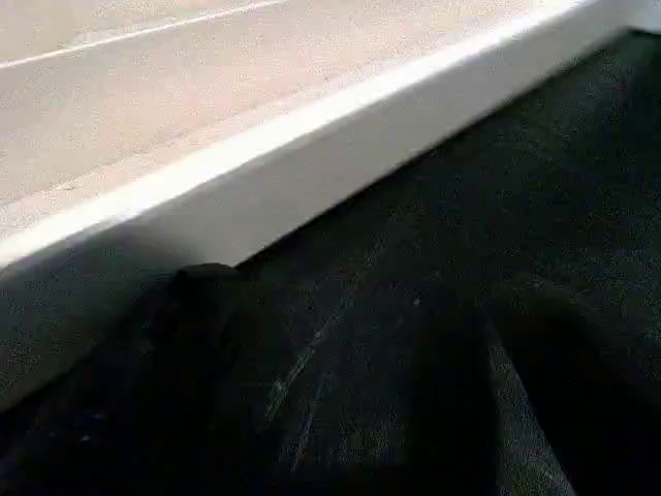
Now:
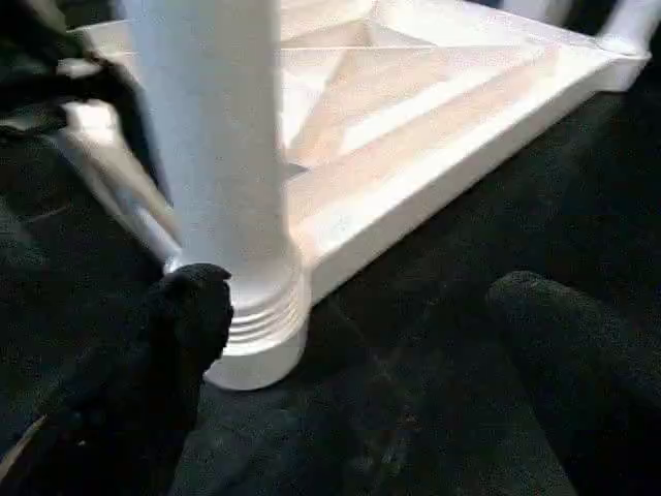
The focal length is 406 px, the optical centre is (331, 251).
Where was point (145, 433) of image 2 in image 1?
on the gripper
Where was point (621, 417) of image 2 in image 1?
on the gripper
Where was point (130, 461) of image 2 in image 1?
on the gripper
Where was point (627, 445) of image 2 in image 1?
on the gripper
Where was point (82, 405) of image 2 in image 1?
on the gripper
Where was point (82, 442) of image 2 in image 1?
on the gripper
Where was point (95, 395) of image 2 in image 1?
on the gripper
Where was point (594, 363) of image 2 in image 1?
on the gripper
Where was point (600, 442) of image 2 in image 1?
on the gripper
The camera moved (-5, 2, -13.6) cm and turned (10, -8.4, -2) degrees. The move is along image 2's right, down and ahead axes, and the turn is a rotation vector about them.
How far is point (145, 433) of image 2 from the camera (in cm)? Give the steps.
Match in image 1: it moves with the camera, so can't triangulate
Estimated depth: about 6.0 cm
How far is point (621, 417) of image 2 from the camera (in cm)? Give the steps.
Match in image 1: it moves with the camera, so can't triangulate
Estimated depth: about 6.0 cm
